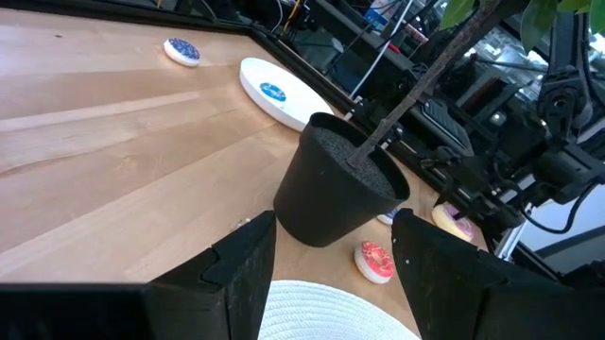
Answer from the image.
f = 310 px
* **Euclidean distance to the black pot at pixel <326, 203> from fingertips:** 167 mm.
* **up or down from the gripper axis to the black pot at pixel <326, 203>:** Down.
